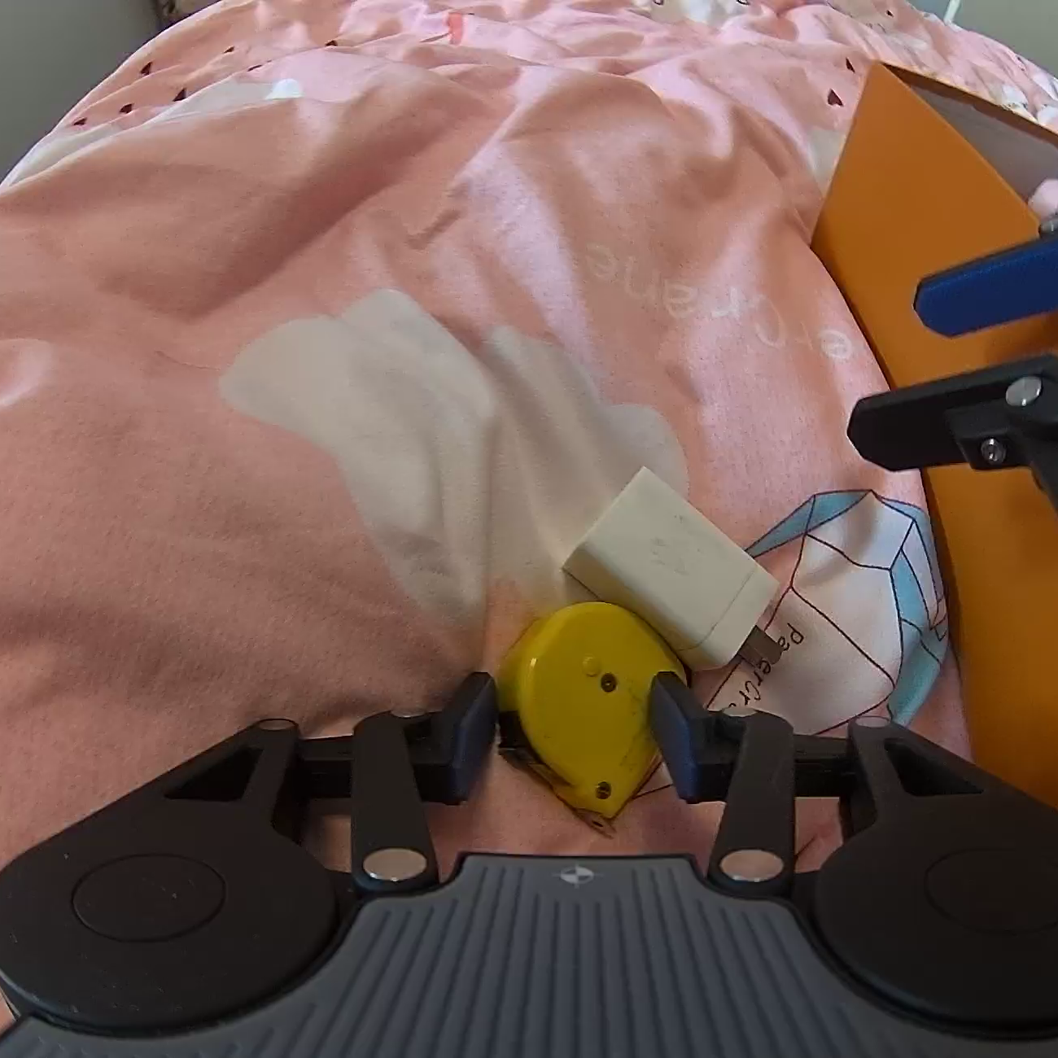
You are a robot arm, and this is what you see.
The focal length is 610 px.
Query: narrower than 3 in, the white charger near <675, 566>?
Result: yes
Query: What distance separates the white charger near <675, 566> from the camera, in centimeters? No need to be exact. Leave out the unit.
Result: 17
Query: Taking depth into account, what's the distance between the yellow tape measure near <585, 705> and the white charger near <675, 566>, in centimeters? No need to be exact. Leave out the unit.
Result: 5
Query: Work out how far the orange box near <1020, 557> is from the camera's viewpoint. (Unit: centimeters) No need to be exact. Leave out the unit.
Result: 15
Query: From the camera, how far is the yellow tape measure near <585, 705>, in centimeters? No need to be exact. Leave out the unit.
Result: 14
